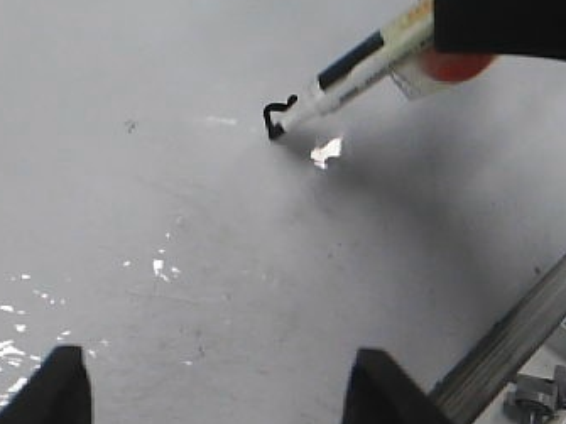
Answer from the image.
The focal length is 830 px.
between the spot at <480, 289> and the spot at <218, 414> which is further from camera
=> The spot at <480, 289> lies farther out.
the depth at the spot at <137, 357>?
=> About 26.2 centimetres from the camera.
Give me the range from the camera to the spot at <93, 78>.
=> Approximately 26.9 centimetres.
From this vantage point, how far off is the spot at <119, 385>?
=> Roughly 25.6 centimetres from the viewpoint.
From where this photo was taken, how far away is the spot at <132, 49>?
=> Maybe 28.0 centimetres.
